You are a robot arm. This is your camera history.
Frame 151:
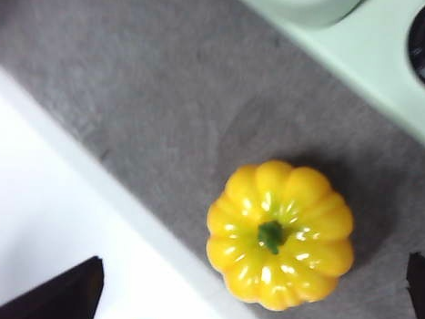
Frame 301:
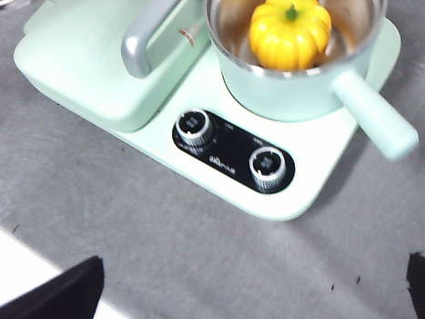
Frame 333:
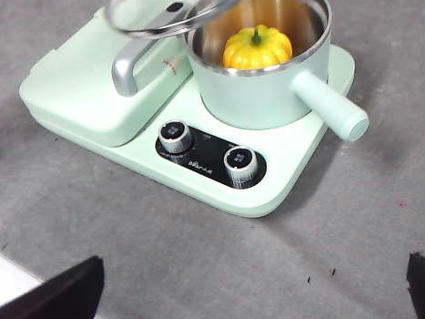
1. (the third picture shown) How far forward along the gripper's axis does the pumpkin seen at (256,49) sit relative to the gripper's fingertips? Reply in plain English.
Around 37.5 cm forward.
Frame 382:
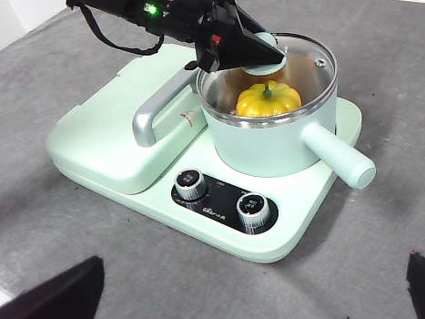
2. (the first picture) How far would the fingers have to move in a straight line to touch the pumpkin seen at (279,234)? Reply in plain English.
Close to 8.3 cm.
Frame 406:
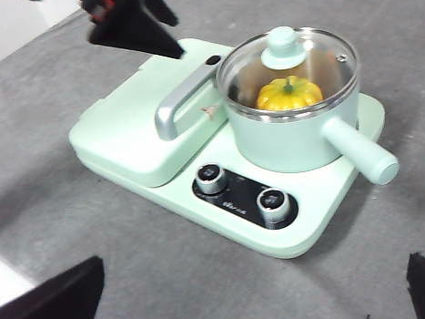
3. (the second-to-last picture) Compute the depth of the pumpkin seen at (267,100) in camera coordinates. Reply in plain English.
That's 49.1 cm.
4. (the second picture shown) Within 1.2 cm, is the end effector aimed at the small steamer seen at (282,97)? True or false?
False.
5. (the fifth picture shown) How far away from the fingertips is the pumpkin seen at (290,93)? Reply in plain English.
Around 38.9 cm to the pumpkin seen at (290,93).
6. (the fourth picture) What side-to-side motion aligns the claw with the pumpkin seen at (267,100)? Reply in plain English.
That's 1.6 cm right.
